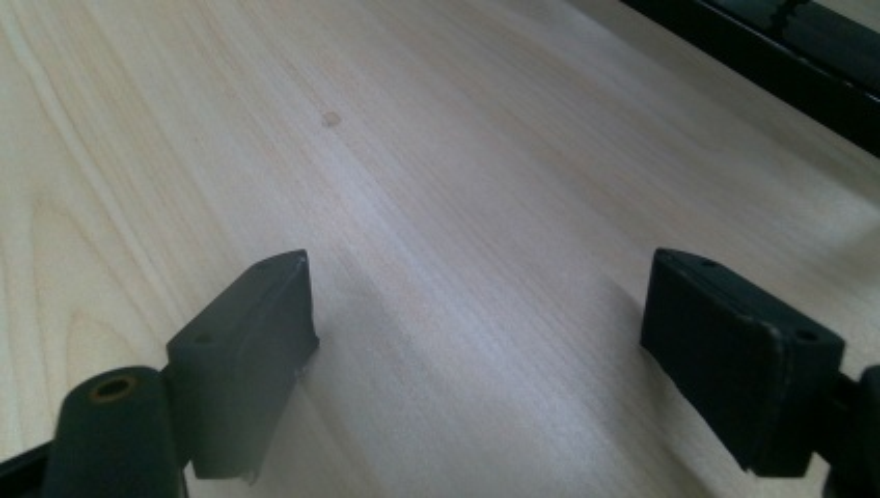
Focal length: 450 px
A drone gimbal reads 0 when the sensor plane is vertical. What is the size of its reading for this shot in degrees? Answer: 61°
